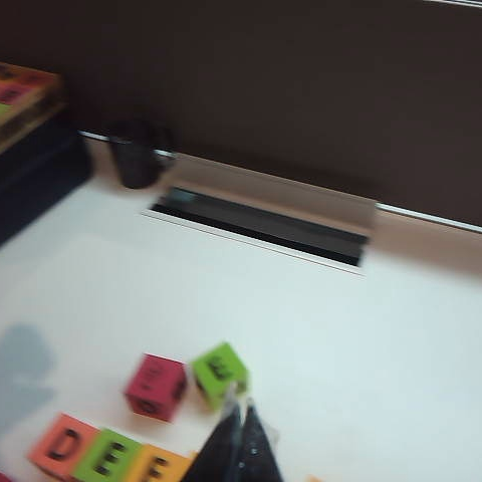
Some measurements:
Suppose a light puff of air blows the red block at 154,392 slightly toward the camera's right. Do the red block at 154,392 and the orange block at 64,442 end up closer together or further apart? further apart
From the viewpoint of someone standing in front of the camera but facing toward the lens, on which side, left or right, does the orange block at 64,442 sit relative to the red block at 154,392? right
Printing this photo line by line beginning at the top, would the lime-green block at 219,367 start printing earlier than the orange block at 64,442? yes
